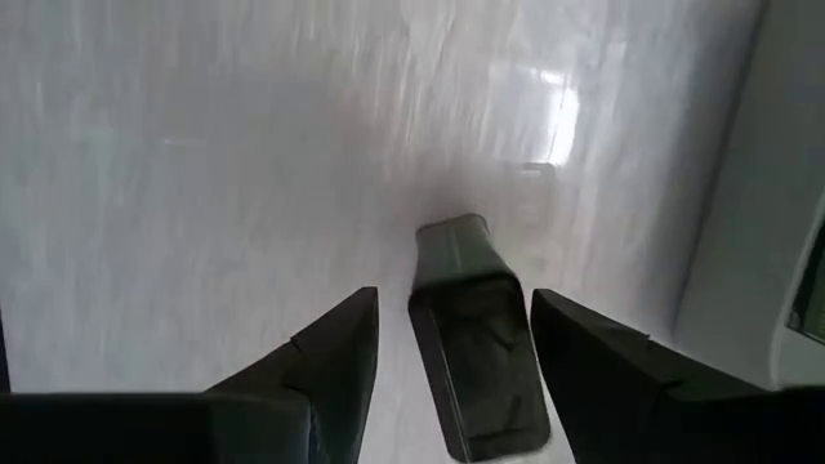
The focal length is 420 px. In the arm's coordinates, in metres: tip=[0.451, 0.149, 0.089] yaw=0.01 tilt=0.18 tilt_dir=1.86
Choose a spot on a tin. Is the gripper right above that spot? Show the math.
Tin: at (475, 339)
Where the gripper would land: (454, 304)
Error right in the picture ~ 0.006 m
Error up in the picture ~ -0.009 m
Picture right, in the arm's axes = (cos(yaw), sin(yaw)) = (cos(0.01), sin(0.01)) = (1.000, 0.010)
Picture up, in the arm's axes = (-sin(yaw), cos(yaw)) = (-0.010, 1.000)
Move = error right * picture right + error up * picture up = 0.006 * (1.000, 0.010) + (-0.009) * (-0.010, 1.000) = (0.006, -0.009) m
New position = tip + move = (0.451, 0.149) + (0.006, -0.009) = (0.457, 0.140) m
Length of the move = sqrt(0.006**2 + (-0.009)**2) = 0.011 m
Lined up (within 0.02 m)? 0.011 < 0.02, so yes
